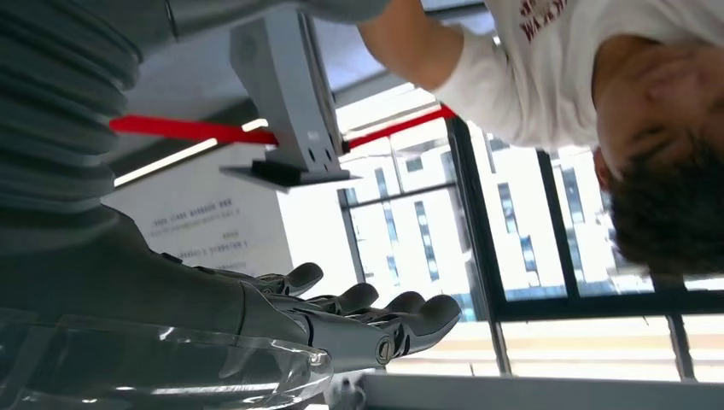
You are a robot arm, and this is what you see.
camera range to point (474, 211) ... 3.22 m.
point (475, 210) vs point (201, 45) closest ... Point (201, 45).
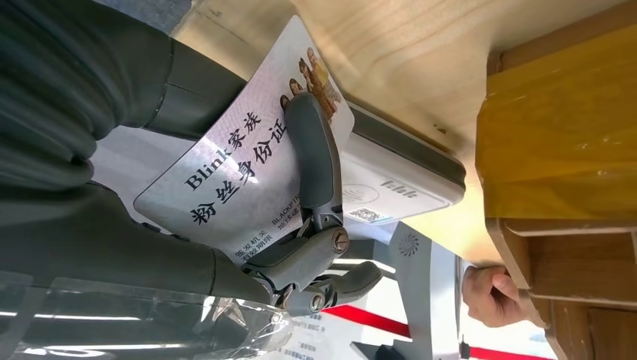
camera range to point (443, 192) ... 0.18 m.
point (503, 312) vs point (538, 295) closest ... Point (538, 295).
